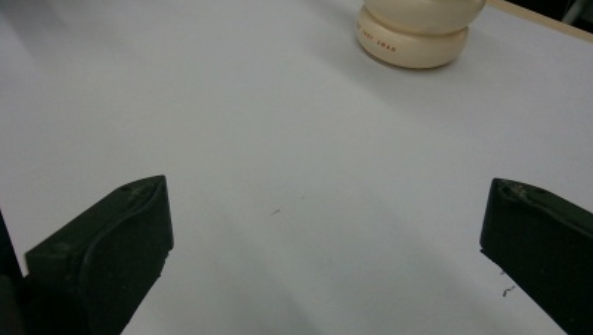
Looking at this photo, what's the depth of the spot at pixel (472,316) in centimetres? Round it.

Along the camera's viewing axis, the spot at pixel (472,316) is 16 centimeters out.

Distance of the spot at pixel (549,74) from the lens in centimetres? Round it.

Along the camera's viewing axis, the spot at pixel (549,74) is 29 centimeters out.

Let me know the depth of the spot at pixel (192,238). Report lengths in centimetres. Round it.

The image puts the spot at pixel (192,238) at a depth of 18 centimeters.

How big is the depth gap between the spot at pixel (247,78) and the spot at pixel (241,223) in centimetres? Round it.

Depth-wise, the spot at pixel (247,78) exceeds the spot at pixel (241,223) by 9 centimeters.

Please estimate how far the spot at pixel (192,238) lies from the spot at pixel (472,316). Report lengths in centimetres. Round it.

Straight-line distance, the spot at pixel (192,238) to the spot at pixel (472,316): 15 centimeters.

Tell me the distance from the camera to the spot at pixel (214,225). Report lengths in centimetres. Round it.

Along the camera's viewing axis, the spot at pixel (214,225) is 18 centimeters out.

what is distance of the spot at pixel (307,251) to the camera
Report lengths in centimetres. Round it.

The estimated depth of the spot at pixel (307,251) from the camera is 17 centimeters.

